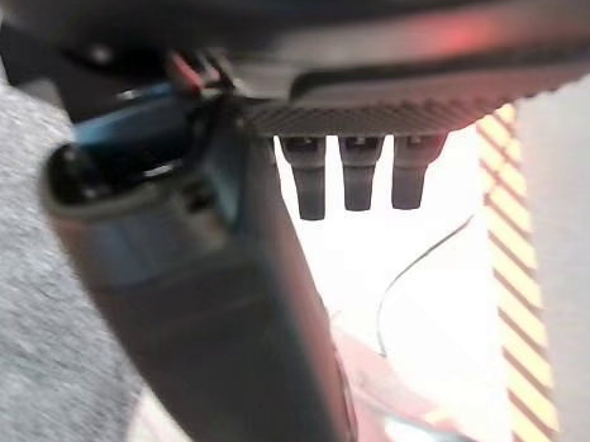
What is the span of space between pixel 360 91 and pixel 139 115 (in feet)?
0.12

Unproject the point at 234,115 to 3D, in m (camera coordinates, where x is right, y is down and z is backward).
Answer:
(-0.011, -0.018, -0.069)

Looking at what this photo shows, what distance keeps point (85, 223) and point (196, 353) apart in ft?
0.10

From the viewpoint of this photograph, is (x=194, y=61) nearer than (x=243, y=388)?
Yes

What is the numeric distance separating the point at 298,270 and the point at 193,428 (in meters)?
0.04

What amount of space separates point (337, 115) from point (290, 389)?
0.194 feet

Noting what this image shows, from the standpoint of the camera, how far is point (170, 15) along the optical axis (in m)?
0.06

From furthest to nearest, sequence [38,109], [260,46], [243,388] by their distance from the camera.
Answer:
[38,109] > [243,388] > [260,46]

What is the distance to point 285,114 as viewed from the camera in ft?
0.24

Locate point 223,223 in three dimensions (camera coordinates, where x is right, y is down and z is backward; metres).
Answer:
(-0.012, 0.000, -0.066)

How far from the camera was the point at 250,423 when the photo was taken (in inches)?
3.32

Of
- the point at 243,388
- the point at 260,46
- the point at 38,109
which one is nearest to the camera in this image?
the point at 260,46

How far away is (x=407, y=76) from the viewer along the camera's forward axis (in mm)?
61

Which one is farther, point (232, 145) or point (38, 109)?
point (38, 109)

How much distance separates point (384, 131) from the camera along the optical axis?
0.272ft

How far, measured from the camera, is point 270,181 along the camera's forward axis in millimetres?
76

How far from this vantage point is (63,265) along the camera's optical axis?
1.426 feet

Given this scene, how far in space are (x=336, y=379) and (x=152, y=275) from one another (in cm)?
5.4

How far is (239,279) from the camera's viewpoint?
0.234 ft

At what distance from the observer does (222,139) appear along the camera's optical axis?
6.5 cm

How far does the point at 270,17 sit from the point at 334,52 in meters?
0.01

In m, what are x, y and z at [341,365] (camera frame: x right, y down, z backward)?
(0.013, 0.040, -0.105)
